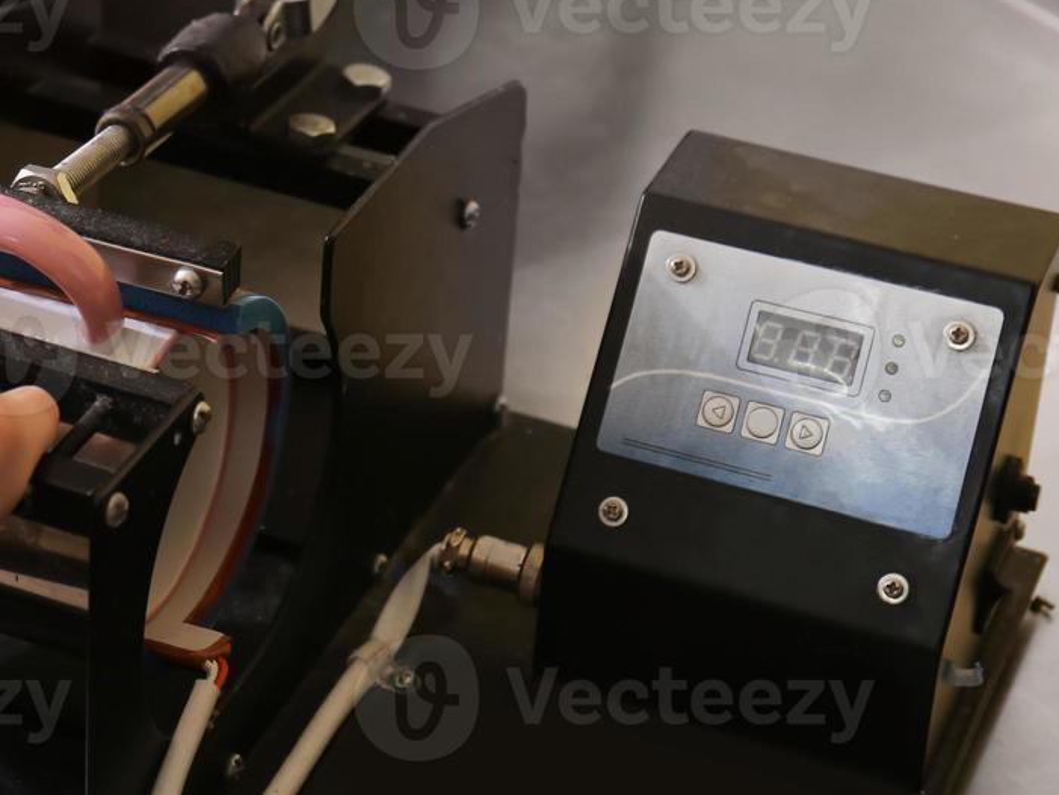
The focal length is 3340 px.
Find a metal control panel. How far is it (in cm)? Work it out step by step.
Position in the image: (802, 380)
Edge pixels: (624, 340), (975, 425)
Size in the image = √((975 − 624)² + (425 − 340)²) = 361 px
True size ≈ 10.1 cm
Distance = focal length × true size / size in the image = 3340 × 10.1 / 361 = 93.4 cm
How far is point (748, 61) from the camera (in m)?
1.33
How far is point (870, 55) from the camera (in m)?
1.33
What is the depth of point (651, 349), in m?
0.95
